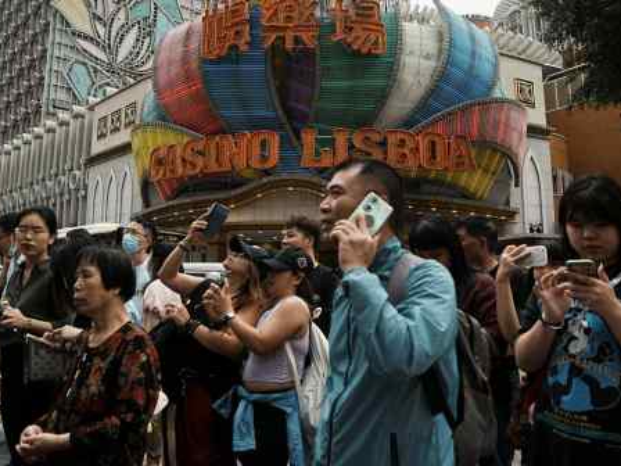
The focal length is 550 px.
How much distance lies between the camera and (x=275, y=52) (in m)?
21.6

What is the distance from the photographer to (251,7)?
21.4 meters

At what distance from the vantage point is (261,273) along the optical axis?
11.8ft

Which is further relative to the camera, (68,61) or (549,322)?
(68,61)

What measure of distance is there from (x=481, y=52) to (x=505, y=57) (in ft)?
15.5

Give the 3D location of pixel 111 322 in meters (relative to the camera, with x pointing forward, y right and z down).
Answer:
(2.59, -0.95, 0.43)

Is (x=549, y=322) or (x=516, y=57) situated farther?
(x=516, y=57)

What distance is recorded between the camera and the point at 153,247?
5.35m

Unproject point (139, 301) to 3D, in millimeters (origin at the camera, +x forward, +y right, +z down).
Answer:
(5032, -1583, 634)

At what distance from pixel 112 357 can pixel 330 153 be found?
18.4 meters

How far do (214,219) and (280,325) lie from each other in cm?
108

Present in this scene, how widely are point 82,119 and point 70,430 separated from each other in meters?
35.7

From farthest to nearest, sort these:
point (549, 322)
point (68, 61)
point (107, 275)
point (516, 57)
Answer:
point (68, 61) > point (516, 57) > point (107, 275) > point (549, 322)

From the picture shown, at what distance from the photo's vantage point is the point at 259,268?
3555 millimetres

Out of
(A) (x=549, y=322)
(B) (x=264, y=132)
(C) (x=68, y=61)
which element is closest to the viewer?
(A) (x=549, y=322)

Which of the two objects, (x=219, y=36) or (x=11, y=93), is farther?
(x=11, y=93)

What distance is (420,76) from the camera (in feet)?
72.3

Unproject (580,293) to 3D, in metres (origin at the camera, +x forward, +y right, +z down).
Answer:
(1.91, 0.92, 0.21)

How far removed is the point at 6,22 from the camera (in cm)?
5851

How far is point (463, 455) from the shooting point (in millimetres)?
2451

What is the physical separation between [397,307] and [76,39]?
182ft

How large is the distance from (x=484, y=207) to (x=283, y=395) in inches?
847

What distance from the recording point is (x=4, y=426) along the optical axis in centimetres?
341
